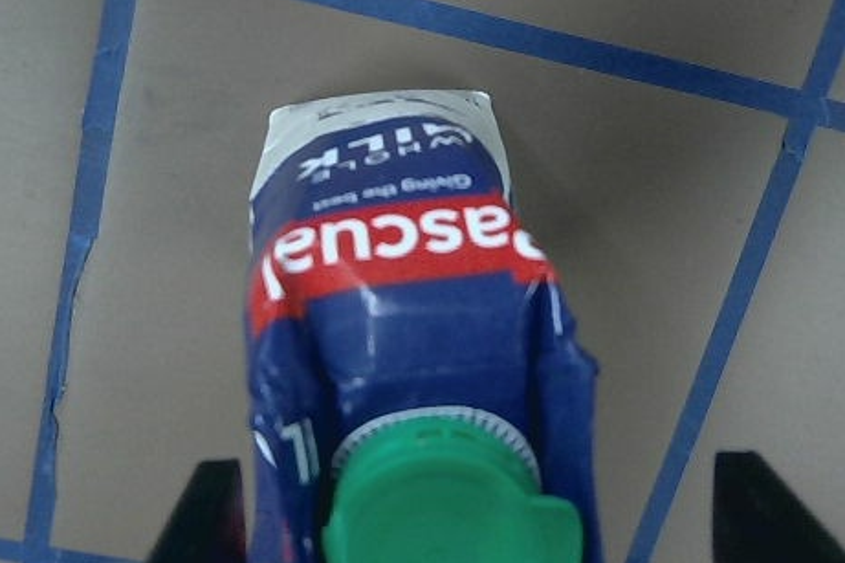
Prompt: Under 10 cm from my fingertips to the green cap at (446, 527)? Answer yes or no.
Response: Yes.

